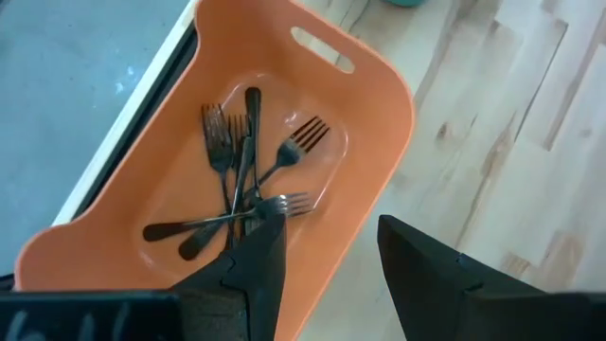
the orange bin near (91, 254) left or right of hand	left
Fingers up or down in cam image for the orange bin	down
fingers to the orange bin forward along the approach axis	114 mm
